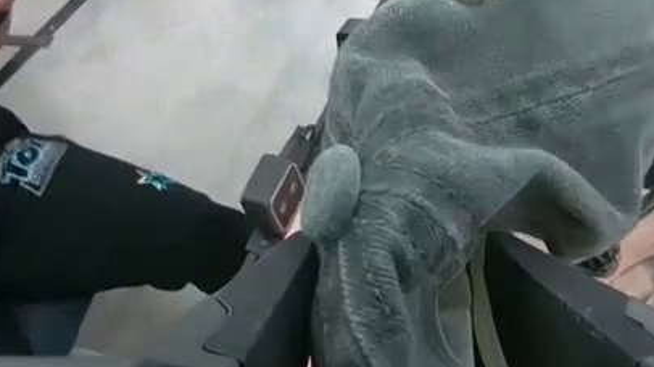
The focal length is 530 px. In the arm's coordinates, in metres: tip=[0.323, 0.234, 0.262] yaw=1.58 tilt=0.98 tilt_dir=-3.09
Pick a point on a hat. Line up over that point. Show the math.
Hat: at (513, 73)
Spot straight below the gripper: (401, 246)
Gap right in the image ~ 0.024 m
Gap up in the image ~ 0.028 m
Image right, in the arm's axes = (cos(yaw), sin(yaw)) = (cos(1.58), sin(1.58)) = (-0.009, 1.000)
Image up, in the arm's axes = (-sin(yaw), cos(yaw)) = (-1.000, -0.009)
Move = gap right * image right + gap up * image up = 0.024 * (-0.009, 1.000) + 0.028 * (-1.000, -0.009) = (-0.028, 0.024) m
New position = tip + move = (0.323, 0.234) + (-0.028, 0.024) = (0.295, 0.258) m
Distance to move = sqrt((-0.028)**2 + 0.024**2) = 0.037 m
Lined up to begin with (within 0.02 m)? 0.037 >= 0.02, so no
